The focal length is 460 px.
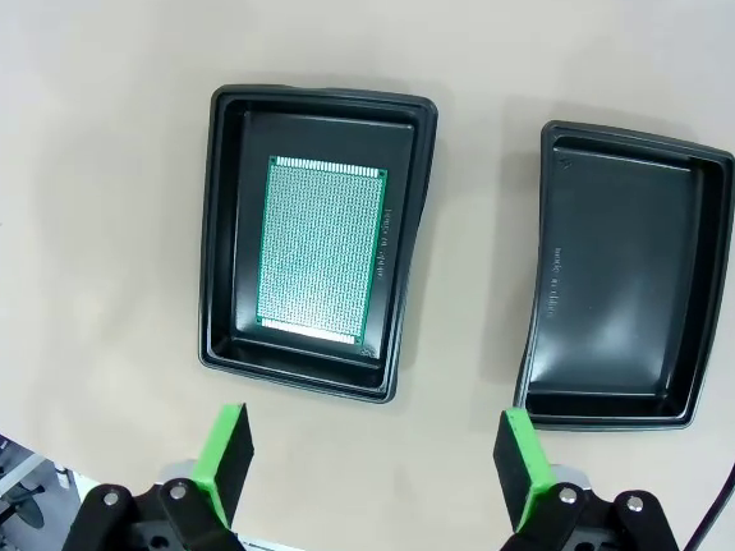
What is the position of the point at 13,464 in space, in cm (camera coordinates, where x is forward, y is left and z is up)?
(154.4, 166.3, -87.1)

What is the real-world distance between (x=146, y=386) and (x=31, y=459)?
1792 mm

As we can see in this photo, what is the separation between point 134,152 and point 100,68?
0.085 m

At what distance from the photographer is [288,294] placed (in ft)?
1.036

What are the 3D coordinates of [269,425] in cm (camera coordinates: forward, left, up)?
(34.3, 7.8, -11.8)

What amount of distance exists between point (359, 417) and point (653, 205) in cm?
25.7

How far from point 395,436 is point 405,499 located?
0.062 meters

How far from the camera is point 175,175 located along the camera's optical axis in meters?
0.311

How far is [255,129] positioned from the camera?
294 mm

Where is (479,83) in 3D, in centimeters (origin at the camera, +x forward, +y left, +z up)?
(26.5, -7.0, 12.1)

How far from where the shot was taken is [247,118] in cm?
29.1

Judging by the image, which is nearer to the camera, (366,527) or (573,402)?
(573,402)

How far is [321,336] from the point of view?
318mm

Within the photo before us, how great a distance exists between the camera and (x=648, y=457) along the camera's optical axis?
29.6 centimetres

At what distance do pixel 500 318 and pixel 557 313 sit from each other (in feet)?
0.130

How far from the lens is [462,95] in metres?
0.268

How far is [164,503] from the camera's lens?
9.8cm

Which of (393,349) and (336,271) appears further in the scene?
(336,271)

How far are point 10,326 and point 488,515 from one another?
0.503 m

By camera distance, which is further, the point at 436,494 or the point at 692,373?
the point at 436,494

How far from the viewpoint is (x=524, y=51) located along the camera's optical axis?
0.836ft
